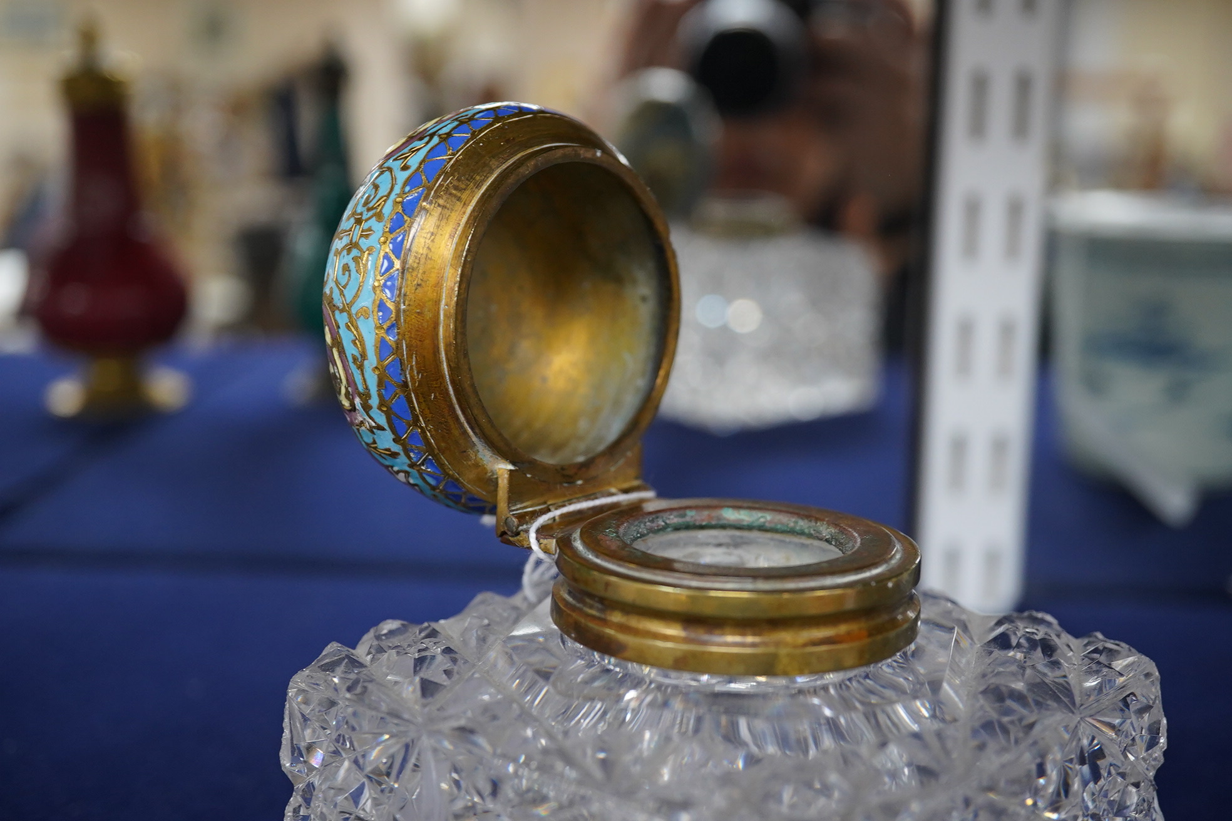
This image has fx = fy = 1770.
How much length does the blurred red glass vase at <107, 267> have (centimetres)? Leave out the unit.

20.0

What's the range from the camera to the blurred red glass vase at <107, 267> (centimetres)? Leave out the unit.

90.7

